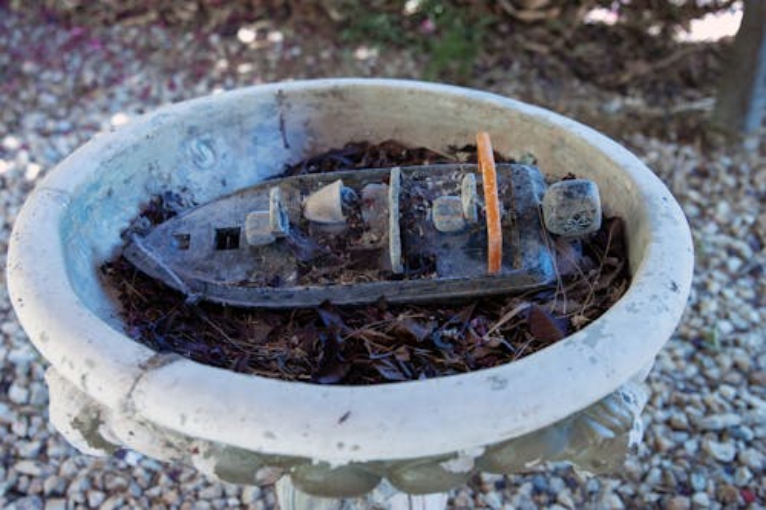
range the spot at [661, 221] to the wooden toy boat at [357, 238]	227 mm
the wooden toy boat at [357, 238] camera range	885 mm
the spot at [229, 425]-the spot at [661, 221] closer to camera	the spot at [229, 425]
true distance the spot at [342, 300] to the spot at [135, 205]	204 mm
lens-to-spot at [342, 300] distance	857 mm
depth reading for the spot at [135, 205]	940 mm
